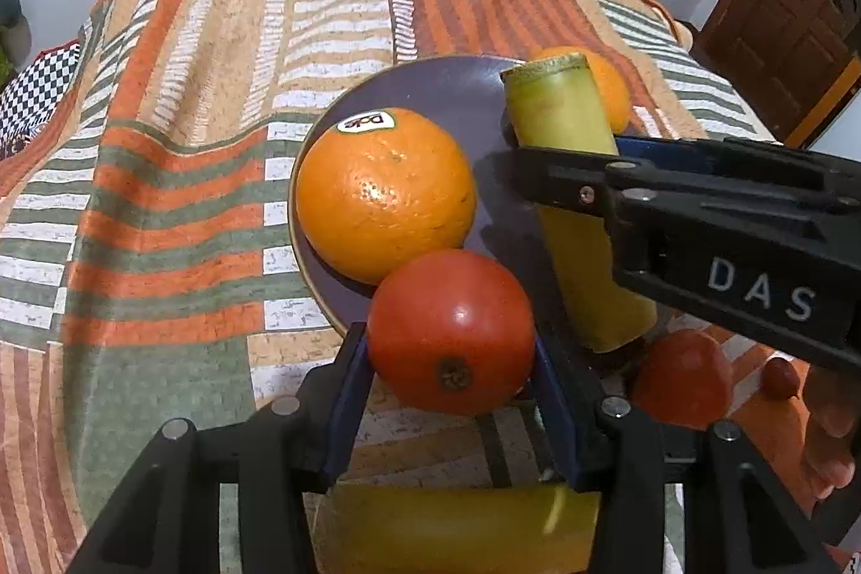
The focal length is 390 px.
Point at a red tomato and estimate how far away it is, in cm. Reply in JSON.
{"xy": [451, 337], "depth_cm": 9.0}
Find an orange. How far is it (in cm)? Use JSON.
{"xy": [383, 188], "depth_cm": 12.4}
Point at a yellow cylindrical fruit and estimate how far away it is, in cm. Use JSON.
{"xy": [553, 99], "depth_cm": 12.4}
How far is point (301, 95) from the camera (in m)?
0.200
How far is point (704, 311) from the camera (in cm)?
5.3
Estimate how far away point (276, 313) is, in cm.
14.3
